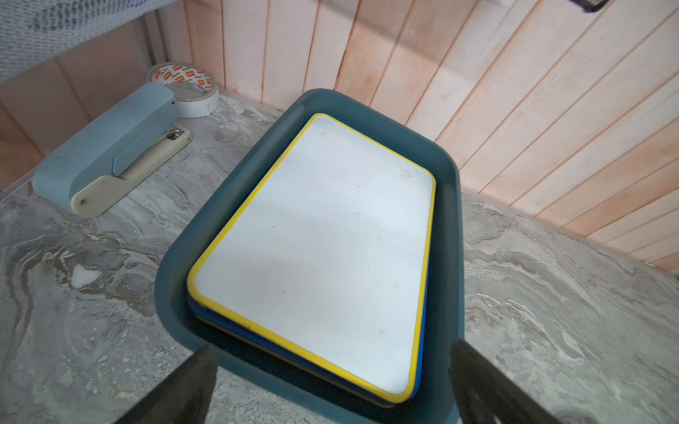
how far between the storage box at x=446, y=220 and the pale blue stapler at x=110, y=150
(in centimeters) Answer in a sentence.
The distance from the storage box at x=446, y=220 to the pale blue stapler at x=110, y=150 is 37.2 cm.

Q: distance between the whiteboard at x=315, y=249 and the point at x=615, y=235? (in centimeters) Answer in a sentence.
Taking depth into account, the whiteboard at x=315, y=249 and the point at x=615, y=235 are 66.8 cm apart.

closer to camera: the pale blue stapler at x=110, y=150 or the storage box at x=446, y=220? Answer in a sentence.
Of the storage box at x=446, y=220 and the pale blue stapler at x=110, y=150, the one nearer the lens is the pale blue stapler.

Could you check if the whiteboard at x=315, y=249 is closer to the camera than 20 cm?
No

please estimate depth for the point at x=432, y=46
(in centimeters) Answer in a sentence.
The range from the camera to the point at x=432, y=46 is 32.2 cm.

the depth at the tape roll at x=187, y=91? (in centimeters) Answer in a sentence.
The estimated depth of the tape roll at x=187, y=91 from the camera is 35.0 cm.

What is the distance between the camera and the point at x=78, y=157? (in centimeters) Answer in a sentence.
The distance between the lens and the point at x=78, y=157 is 21.5 cm.

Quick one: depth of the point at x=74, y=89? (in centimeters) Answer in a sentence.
In camera coordinates, the point at x=74, y=89 has a depth of 29.4 cm.

